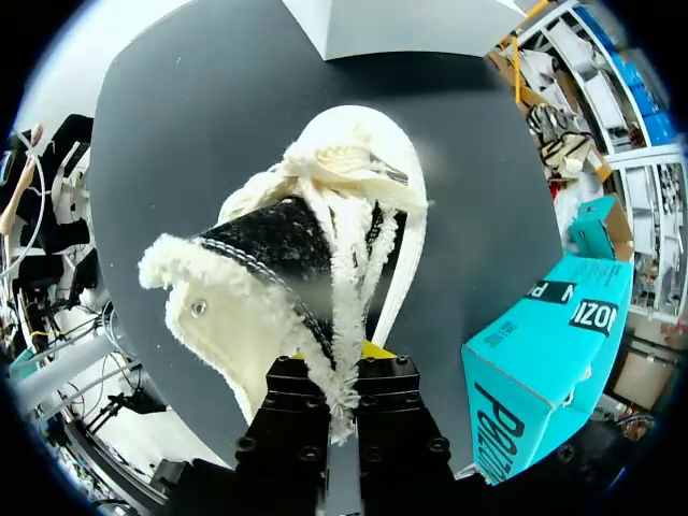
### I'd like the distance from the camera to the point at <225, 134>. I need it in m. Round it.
0.19 m

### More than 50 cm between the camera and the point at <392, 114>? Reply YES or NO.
NO

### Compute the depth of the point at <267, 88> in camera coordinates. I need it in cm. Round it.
19 cm

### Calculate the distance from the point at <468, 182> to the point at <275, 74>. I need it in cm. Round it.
26 cm

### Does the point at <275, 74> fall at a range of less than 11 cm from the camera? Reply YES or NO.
NO

